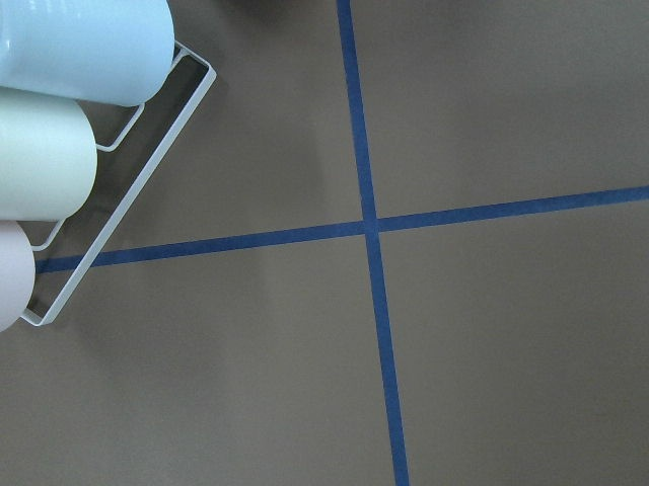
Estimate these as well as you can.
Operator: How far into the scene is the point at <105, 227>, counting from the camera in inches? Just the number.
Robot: 13.4
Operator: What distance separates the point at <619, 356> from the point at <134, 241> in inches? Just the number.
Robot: 14.2
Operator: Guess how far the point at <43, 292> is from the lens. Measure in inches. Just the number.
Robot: 13.8
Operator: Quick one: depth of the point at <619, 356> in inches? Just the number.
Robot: 13.1
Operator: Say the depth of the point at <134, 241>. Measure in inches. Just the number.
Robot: 13.8
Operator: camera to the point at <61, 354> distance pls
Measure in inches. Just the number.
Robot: 13.8
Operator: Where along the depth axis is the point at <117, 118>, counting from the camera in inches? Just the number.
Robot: 13.6
